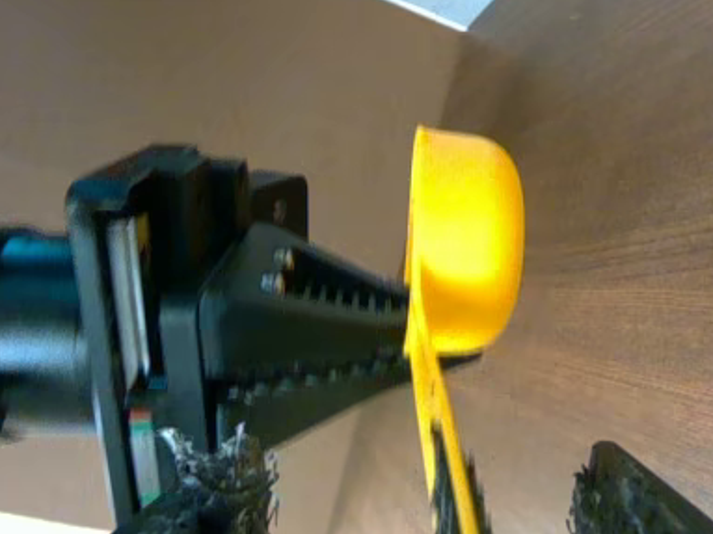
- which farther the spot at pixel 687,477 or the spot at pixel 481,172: spot at pixel 687,477
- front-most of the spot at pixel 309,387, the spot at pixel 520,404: spot at pixel 309,387
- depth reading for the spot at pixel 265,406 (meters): 0.162
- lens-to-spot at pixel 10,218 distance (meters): 0.799
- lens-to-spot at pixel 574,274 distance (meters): 0.415
